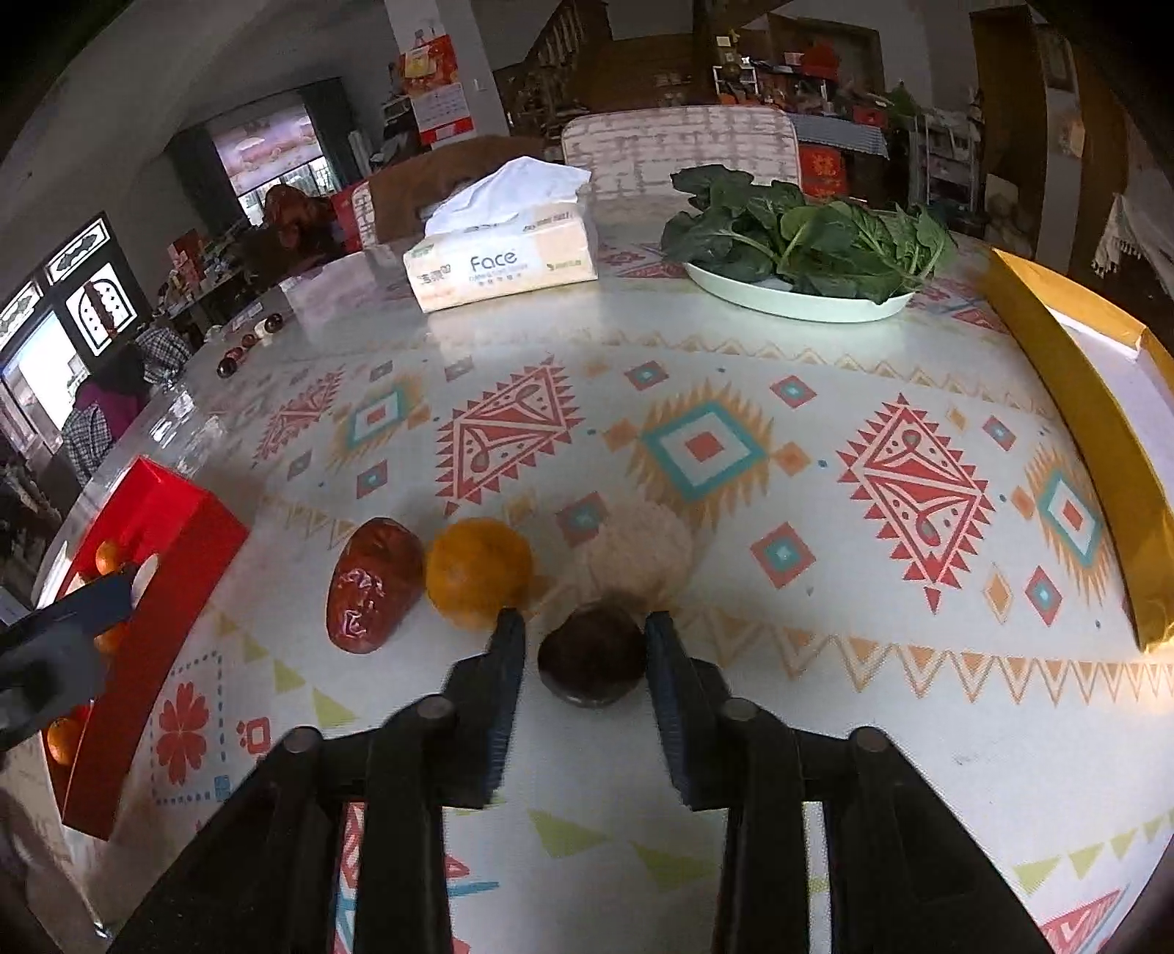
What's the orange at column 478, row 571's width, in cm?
3.2 cm
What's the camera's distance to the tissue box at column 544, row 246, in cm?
27.1 cm
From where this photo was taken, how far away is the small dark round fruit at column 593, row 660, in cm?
10.7 cm
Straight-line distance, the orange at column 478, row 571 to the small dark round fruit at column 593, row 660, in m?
0.041 m
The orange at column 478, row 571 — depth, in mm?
124 mm
